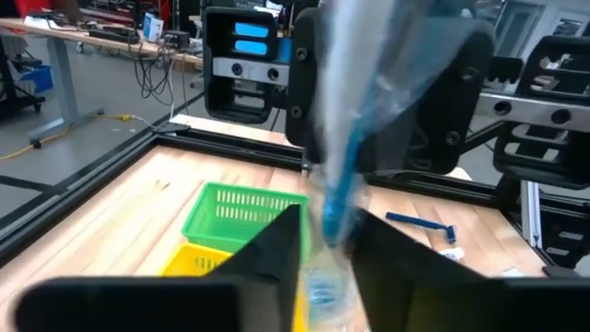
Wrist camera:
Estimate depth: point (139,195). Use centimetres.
Around 46.1 centimetres

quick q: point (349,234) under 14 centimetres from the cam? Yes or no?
Yes

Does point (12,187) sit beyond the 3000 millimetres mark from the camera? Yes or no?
No

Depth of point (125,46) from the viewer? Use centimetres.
Around 174.1 centimetres

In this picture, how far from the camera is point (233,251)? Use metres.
Around 0.332 metres

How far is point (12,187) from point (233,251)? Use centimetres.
Around 203.4 centimetres

